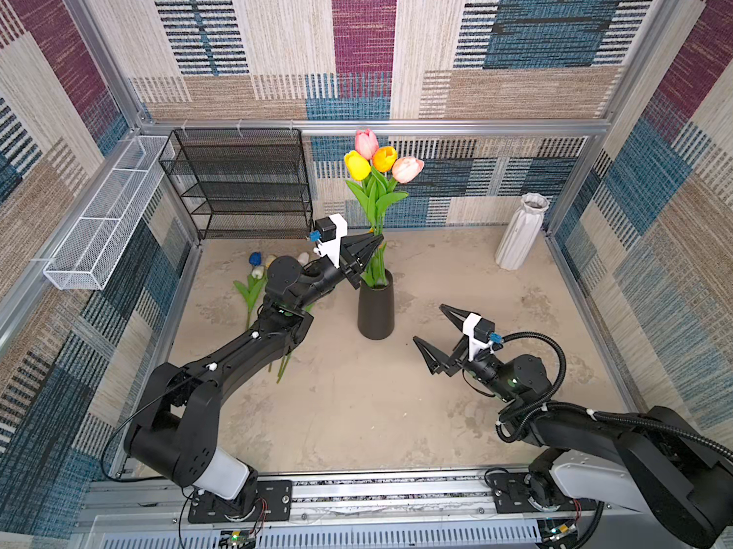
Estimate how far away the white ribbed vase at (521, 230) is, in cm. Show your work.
Edge pixels: (506, 268), (536, 193)
Physical size ≈ 23.6 cm
Apparent size = √((536 - 506)² + (268 - 193)²) = 81 px
Focal length ≈ 370 px
Depth = focal length × physical size / apparent size = 370 × 23.6 / 81 = 107.8 cm
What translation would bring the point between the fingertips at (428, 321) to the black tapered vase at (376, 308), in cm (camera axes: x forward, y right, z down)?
15.9, -10.0, -0.9
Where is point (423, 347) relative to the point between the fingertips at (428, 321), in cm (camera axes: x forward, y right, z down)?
-2.5, -1.5, 4.7
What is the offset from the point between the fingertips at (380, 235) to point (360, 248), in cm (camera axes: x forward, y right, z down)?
-3.7, -3.8, 2.7
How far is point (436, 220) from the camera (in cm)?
127.6
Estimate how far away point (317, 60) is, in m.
0.856
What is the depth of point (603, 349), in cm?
101.7
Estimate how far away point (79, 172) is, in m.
0.764
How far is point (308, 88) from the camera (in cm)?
90.8
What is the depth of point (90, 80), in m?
0.801
